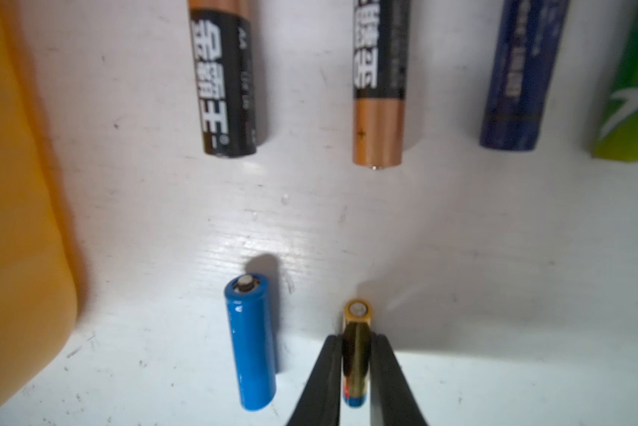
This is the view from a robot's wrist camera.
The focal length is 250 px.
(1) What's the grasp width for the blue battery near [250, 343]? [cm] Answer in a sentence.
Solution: It measures about 1.4 centimeters.
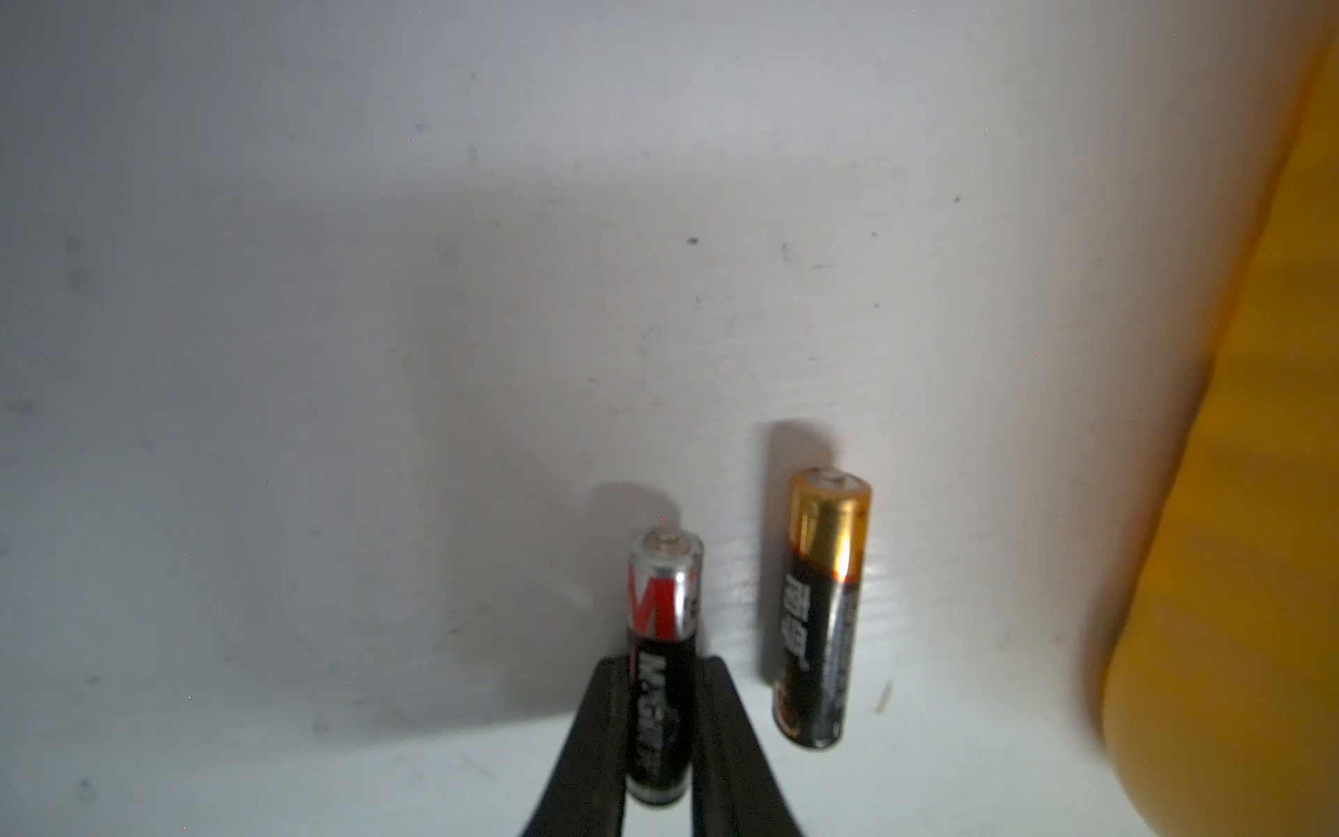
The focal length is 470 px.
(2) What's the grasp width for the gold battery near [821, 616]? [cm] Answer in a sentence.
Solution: It measures about 1.3 centimeters.
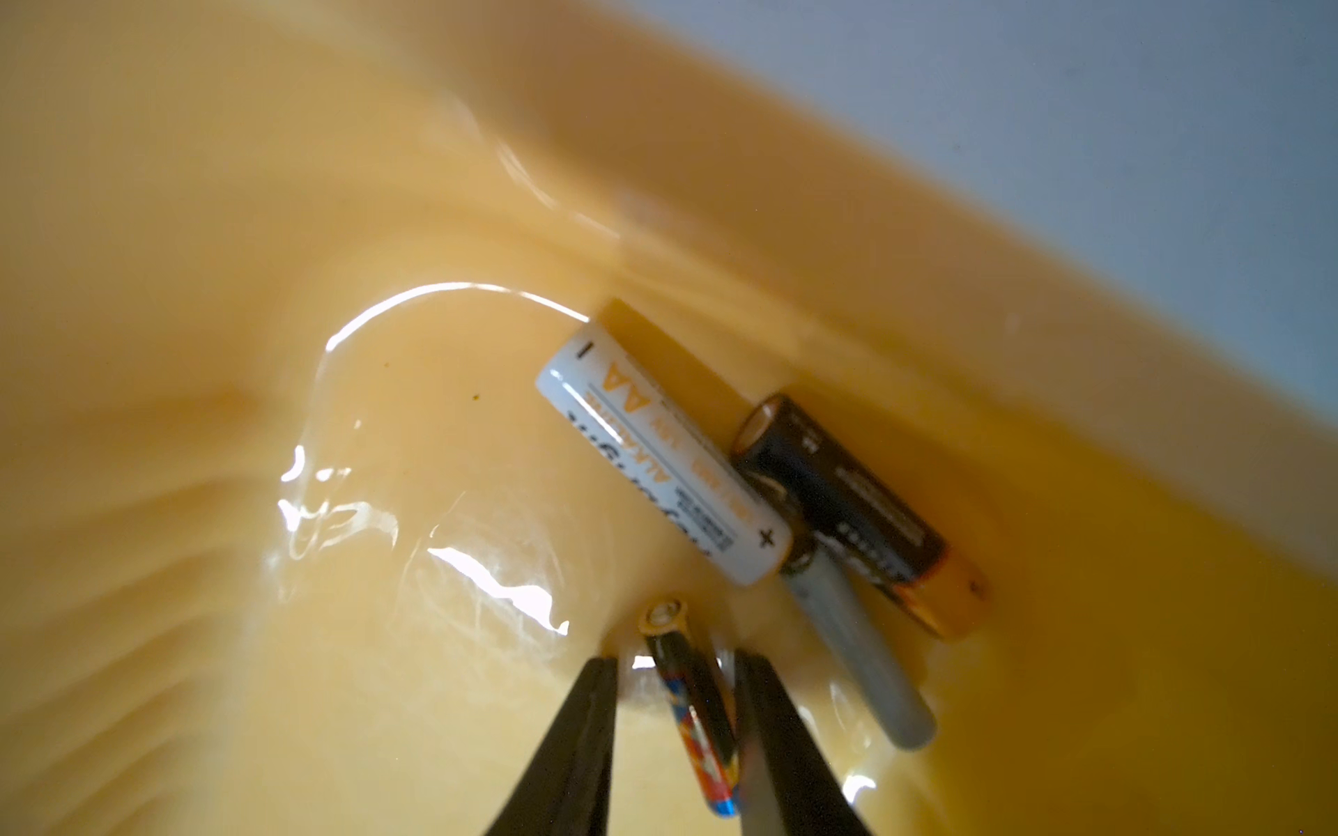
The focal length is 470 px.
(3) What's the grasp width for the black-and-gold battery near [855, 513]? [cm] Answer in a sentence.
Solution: It measures about 1.4 centimeters.
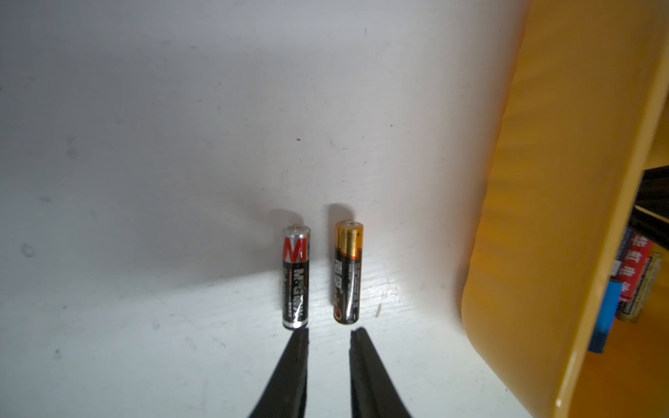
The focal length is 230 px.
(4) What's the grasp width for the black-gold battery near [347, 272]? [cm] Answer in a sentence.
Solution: It measures about 1.3 centimeters.
